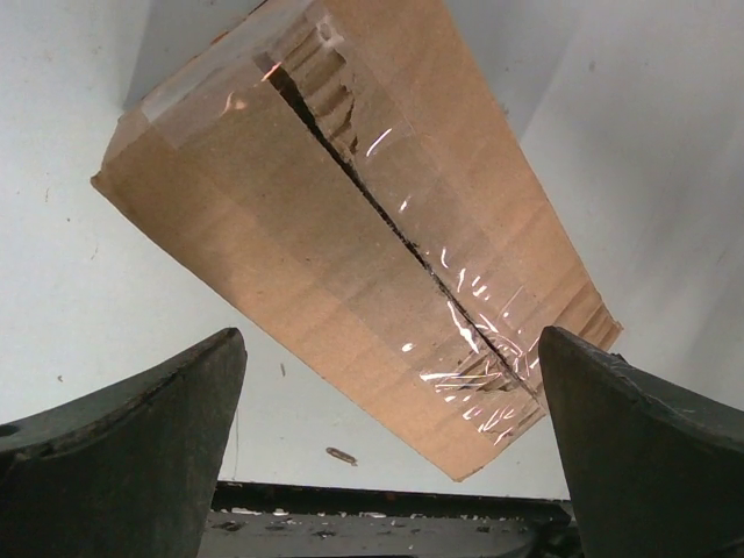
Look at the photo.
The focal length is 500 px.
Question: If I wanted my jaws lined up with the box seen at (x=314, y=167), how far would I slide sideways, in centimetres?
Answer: left 2 cm

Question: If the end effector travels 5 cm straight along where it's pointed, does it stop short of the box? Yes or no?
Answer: no

